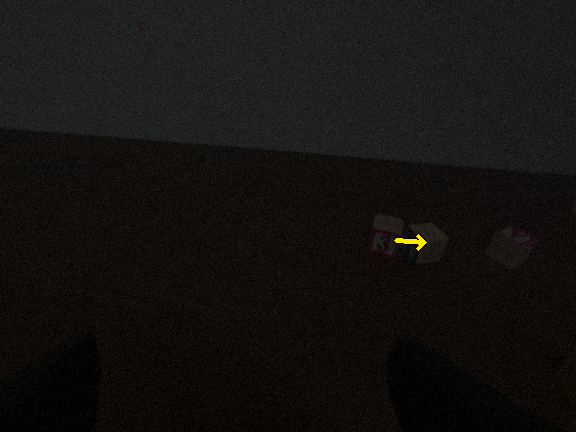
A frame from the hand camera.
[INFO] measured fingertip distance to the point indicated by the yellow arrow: 32.5cm
